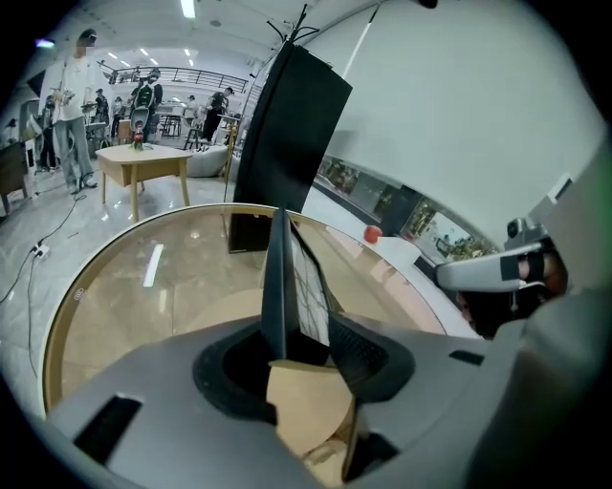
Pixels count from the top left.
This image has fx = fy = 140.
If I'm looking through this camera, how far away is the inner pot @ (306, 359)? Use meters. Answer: I can't see the inner pot here.
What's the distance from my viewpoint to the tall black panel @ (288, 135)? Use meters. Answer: Maybe 0.540 m.
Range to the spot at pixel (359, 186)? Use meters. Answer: It's roughly 0.979 m from the lens.
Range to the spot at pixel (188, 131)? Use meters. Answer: Roughly 1.588 m from the viewpoint.
